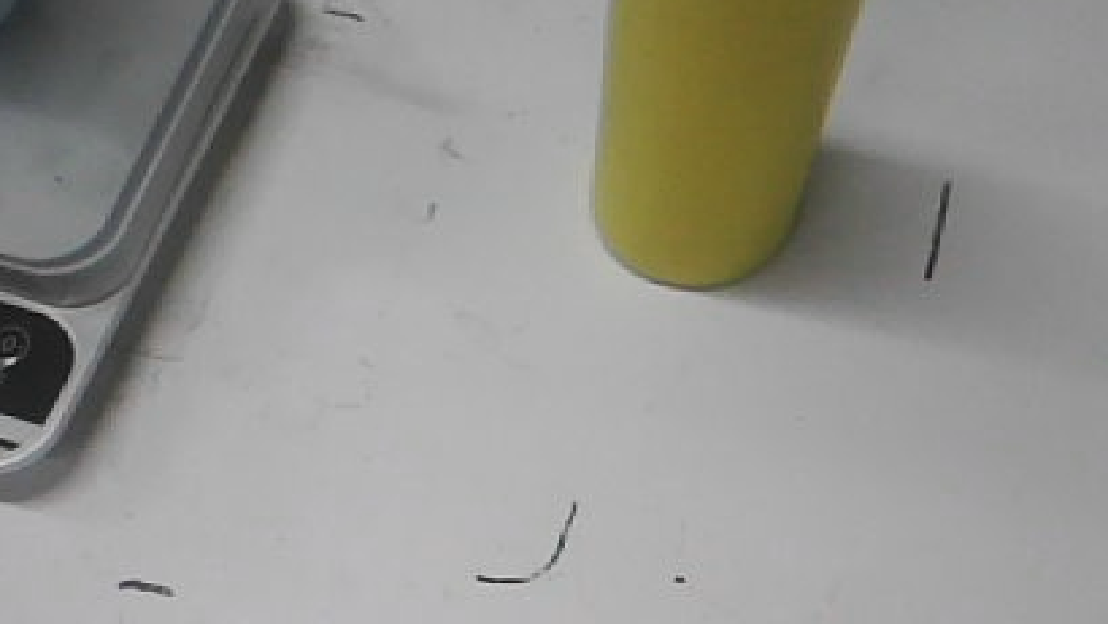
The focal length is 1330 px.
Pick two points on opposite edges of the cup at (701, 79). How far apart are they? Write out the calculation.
Actual size ≈ 5.7 cm
Opposite edges: (606, 71), (830, 91)
Size in pixels = √((830 - 606)² + (91 - 71)²) = 225 px
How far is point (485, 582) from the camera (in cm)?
37.0
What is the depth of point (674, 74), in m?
0.325
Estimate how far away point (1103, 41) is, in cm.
45.3
